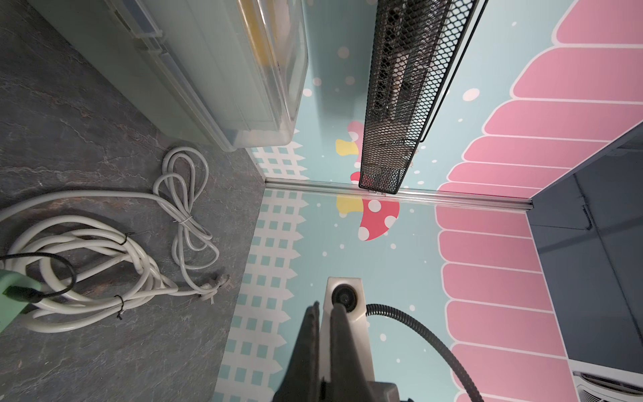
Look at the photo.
(1) Is the spot at pixel (131, 27) at less than 91 mm from the camera?
Solution: no
(2) Is the spot at pixel (311, 247) at less than 300 mm from the camera?
Solution: no
(3) Is the spot at pixel (359, 380) at less than 80 mm from the camera?
Solution: yes
